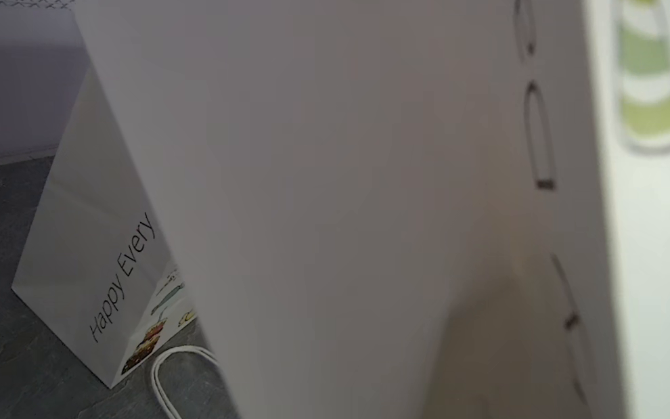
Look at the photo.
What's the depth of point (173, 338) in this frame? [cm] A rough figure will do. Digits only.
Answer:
53
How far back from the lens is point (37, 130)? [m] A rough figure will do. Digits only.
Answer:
0.60
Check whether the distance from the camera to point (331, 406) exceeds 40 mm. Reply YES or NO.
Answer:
YES
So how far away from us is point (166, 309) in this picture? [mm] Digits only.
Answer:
453
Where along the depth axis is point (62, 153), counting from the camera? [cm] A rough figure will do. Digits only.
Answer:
39
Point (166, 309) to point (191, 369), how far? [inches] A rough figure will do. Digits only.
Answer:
4
